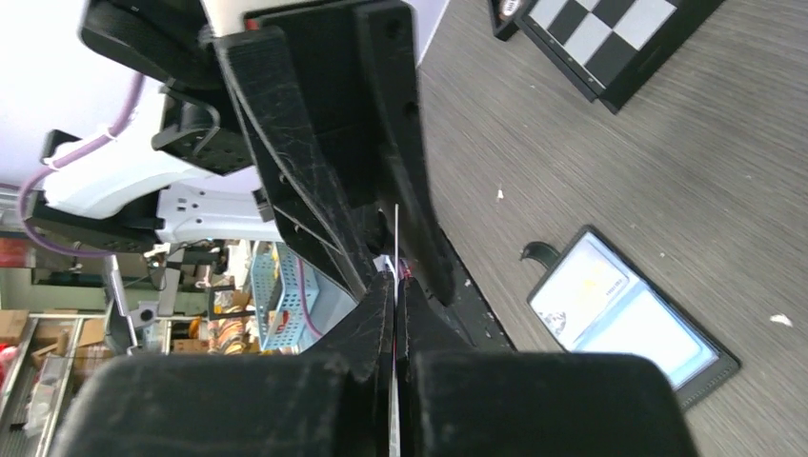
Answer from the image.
How much distance separates the camera from the chessboard at (610, 40), in cm?
=> 34.9 centimeters.
How far left/right must the TCP travel to sit in line with the chessboard at (610, 40), in cm?
=> From here, 17.7 centimeters to the right.
